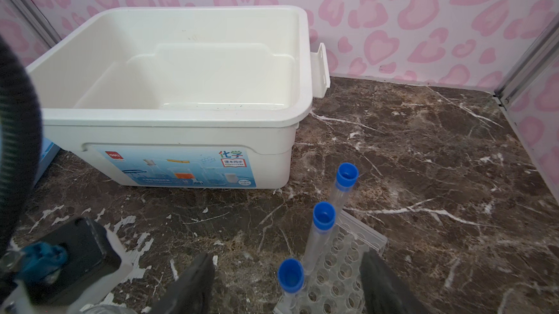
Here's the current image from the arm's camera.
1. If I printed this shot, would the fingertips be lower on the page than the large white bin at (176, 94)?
Yes.
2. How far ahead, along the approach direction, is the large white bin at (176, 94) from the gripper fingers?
The large white bin at (176, 94): 14.7in.
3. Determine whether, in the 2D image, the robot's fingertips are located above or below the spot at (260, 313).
In the 2D image, the robot's fingertips are above the spot at (260, 313).
